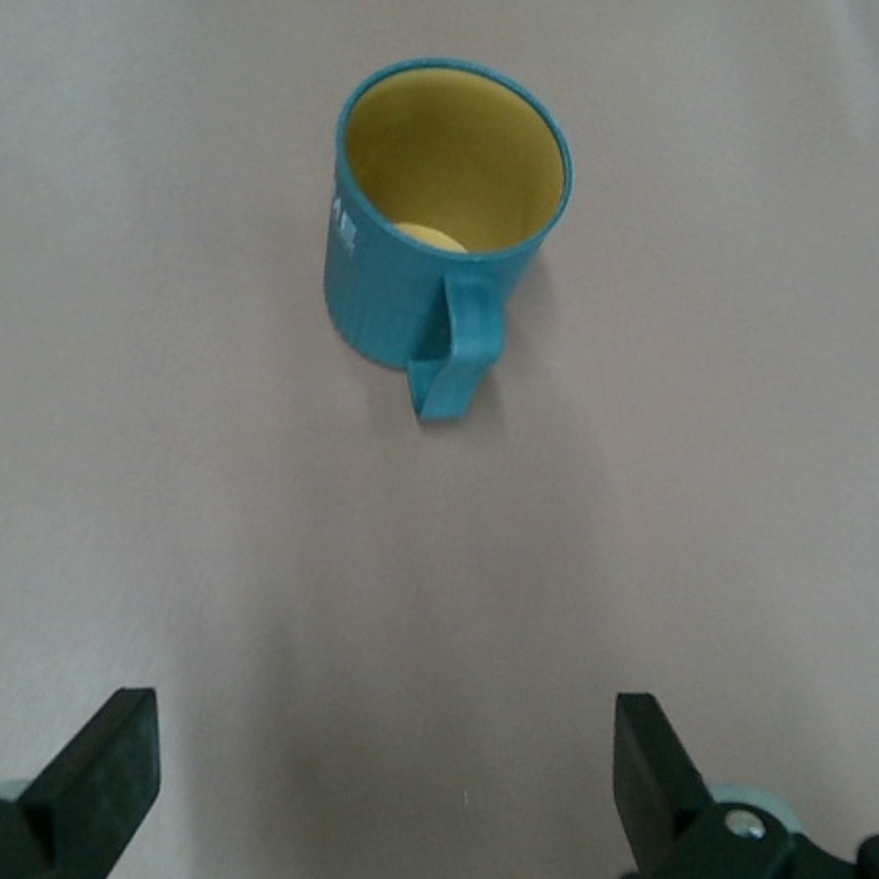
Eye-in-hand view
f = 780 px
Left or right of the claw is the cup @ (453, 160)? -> From what I can see, right.
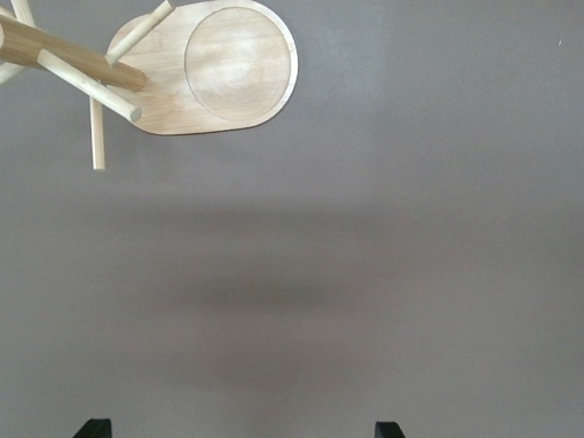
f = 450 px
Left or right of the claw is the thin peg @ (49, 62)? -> From what I can see, left.
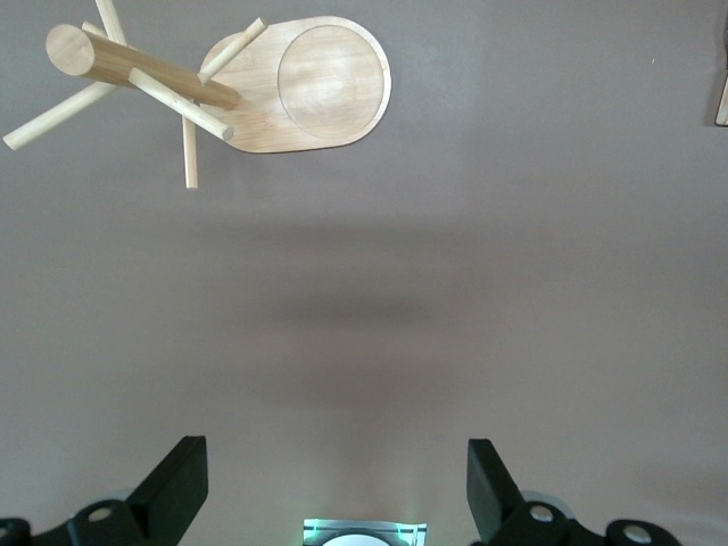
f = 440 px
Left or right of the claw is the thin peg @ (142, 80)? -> From what I can see, left.
